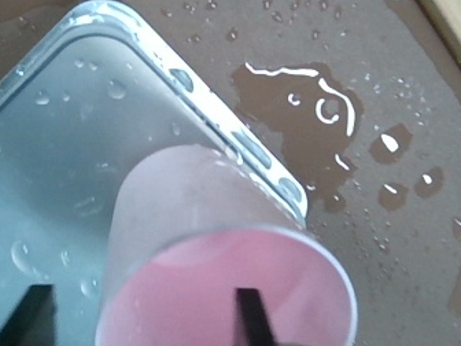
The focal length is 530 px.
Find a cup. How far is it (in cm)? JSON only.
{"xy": [198, 232], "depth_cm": 13.8}
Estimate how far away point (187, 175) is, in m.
0.185
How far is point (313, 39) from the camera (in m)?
0.247
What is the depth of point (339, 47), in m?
0.250
